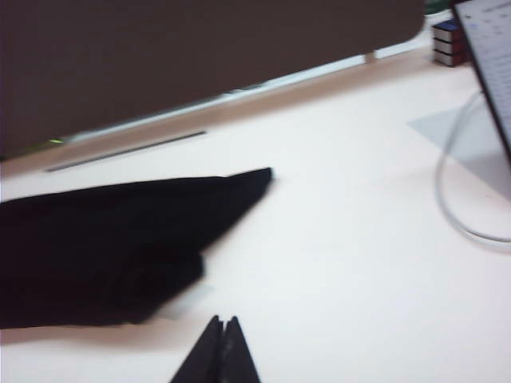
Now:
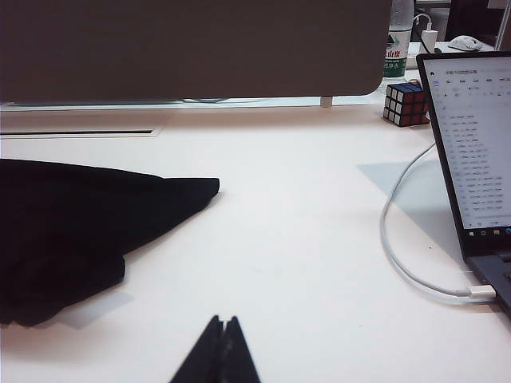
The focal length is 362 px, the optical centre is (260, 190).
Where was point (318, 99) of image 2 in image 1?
[361, 57]
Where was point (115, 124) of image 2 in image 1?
[174, 132]
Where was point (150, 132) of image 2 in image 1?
[203, 132]
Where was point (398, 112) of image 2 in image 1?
[448, 52]
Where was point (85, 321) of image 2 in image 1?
[179, 314]
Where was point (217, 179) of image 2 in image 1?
[269, 169]
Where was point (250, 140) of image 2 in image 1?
[296, 119]
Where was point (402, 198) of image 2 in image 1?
[459, 147]
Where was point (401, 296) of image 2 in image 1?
[460, 252]
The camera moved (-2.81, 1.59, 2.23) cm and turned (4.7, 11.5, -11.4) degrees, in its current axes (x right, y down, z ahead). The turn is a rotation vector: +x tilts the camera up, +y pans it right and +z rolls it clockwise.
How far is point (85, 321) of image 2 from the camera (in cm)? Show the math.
In image 1: (179, 314)
Lens distortion: small
With the camera's turn undone = (179, 314) rotated by (-4.7, -11.5, 11.4) degrees = (65, 331)
Parallax in x = 65 − 85 = -20 px
Pixels from centre = 65 − 260 = -195 px
Depth = (focal length × move right − pixels from centre × move ahead) ÷ parallax = (362 × (-2.81) − (-195) × 2.23) ÷ (-20) = (-1017.22 − (-434.85)) ÷ (-20) = -582.37 ÷ (-20) = 29.1 cm
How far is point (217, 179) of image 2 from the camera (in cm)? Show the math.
In image 1: (269, 169)
Lens distortion: small
With the camera's turn undone = (269, 169) rotated by (-4.7, -11.5, 11.4) degrees = (197, 193)
Parallax in x = 197 − 217 = -20 px
Pixels from centre = 197 − 260 = -63 px
Depth = (focal length × move right − pixels from centre × move ahead) ÷ parallax = (362 × (-2.81) − (-63) × 2.23) ÷ (-20) = (-1017.22 − (-140.49)) ÷ (-20) = -876.73 ÷ (-20) = 43.8 cm
